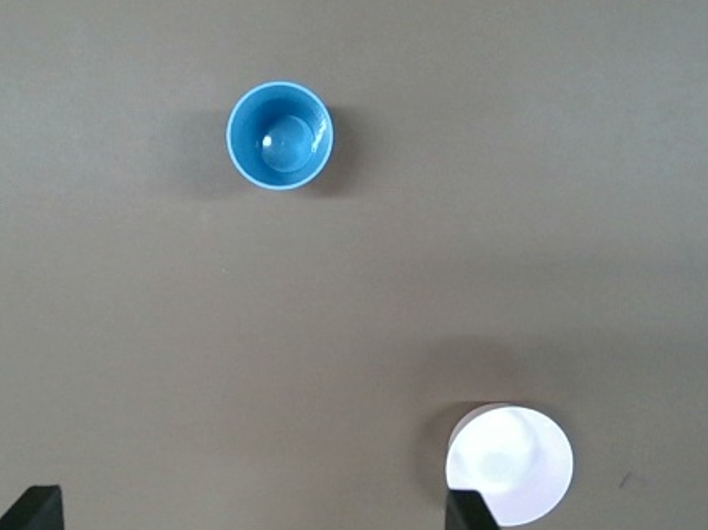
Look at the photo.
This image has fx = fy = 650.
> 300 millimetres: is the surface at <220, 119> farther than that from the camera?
yes
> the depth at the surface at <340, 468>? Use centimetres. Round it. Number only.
65
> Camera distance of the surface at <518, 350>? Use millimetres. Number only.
648
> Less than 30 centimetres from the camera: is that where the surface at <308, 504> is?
no
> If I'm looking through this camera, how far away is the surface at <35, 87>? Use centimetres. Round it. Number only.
59
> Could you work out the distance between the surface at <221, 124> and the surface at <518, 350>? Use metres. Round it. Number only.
0.36
